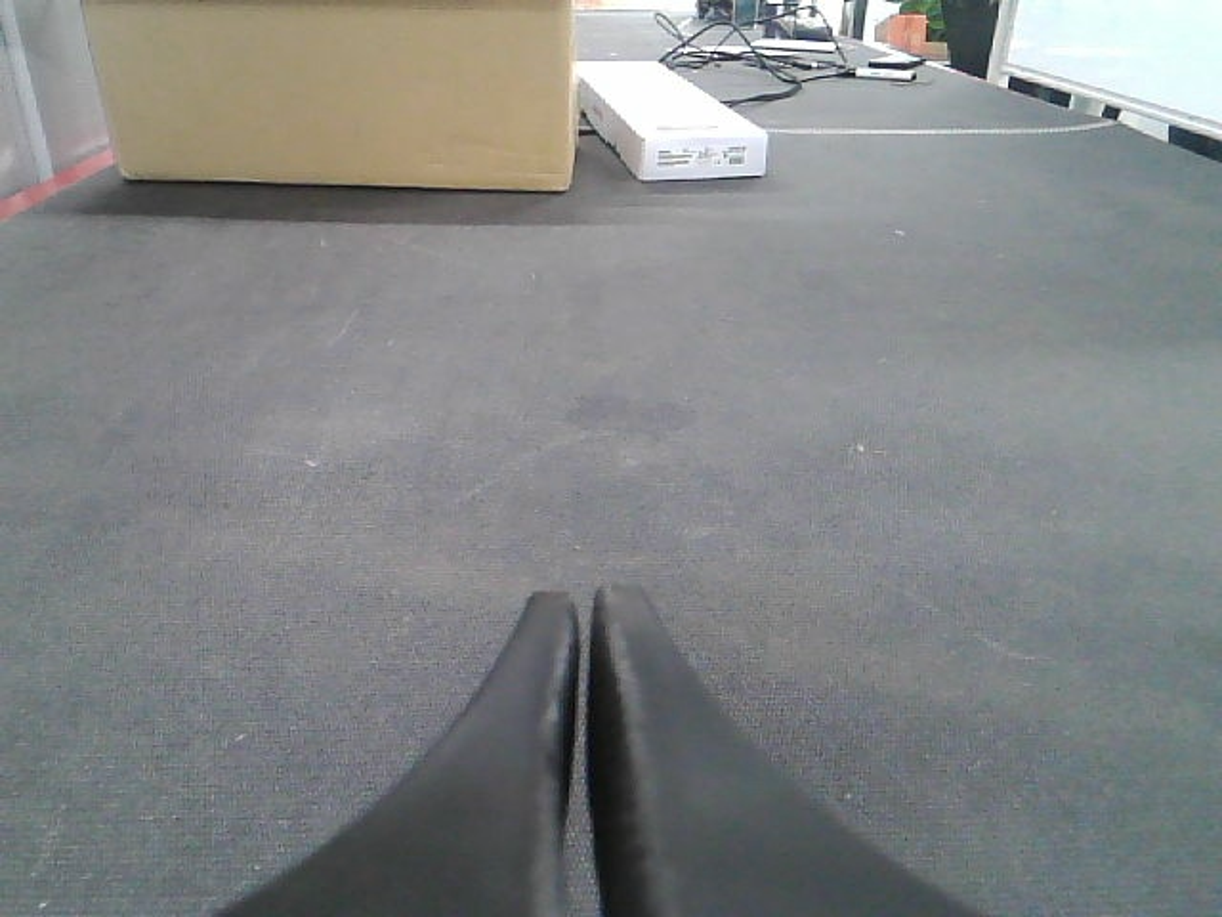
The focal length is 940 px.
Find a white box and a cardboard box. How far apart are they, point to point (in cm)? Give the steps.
White box: pixel (669, 128), depth ≈ 102.3 cm
Cardboard box: pixel (426, 94), depth ≈ 91.3 cm
Difference across the image ≈ 24.3 cm
Depth difference = 102.3 - 91.3 = 11.0 cm
Total distance = √(difference across the image² + depth difference²) = √(24.3² + 11.0²) = 26.7 cm
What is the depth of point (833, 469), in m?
0.473
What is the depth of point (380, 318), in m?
0.650
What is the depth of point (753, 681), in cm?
34.0
